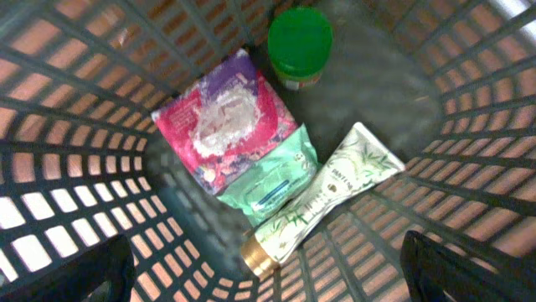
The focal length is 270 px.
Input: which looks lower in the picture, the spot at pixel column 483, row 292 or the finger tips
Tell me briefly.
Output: The spot at pixel column 483, row 292 is lower in the picture.
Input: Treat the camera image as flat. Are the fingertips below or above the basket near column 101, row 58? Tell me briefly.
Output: In the camera image, the fingertips are below the basket near column 101, row 58.
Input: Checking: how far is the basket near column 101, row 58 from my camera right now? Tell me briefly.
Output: 21.2 centimeters from the camera.
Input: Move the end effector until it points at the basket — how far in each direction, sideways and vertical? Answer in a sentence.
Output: Jog 13.1 centimeters to the left and 4.5 centimeters up.
